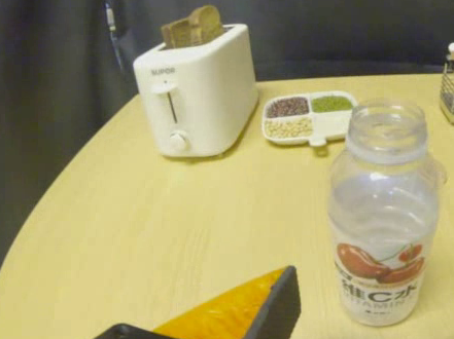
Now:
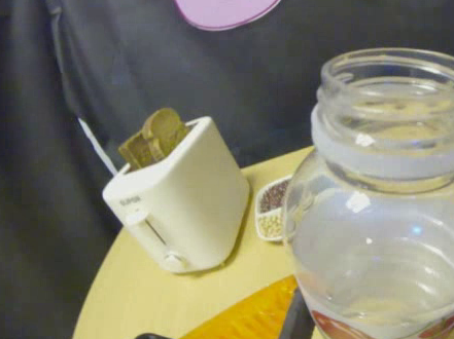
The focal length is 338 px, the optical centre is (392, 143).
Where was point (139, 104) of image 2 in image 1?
[171, 3]
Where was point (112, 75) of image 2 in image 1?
out of view
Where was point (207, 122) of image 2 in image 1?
[242, 28]
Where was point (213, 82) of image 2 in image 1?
[246, 1]
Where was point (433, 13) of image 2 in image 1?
out of view
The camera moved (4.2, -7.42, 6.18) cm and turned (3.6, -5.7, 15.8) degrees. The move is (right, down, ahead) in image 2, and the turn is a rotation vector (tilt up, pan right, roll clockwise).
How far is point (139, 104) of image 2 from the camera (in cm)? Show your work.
Match in image 1: (171, 3)
Lens distortion: too large to triangulate
Estimated depth ≈ 63.3 cm
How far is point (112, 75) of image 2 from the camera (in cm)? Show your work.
Match in image 1: out of view, so can't triangulate
Estimated depth ≈ 57.8 cm
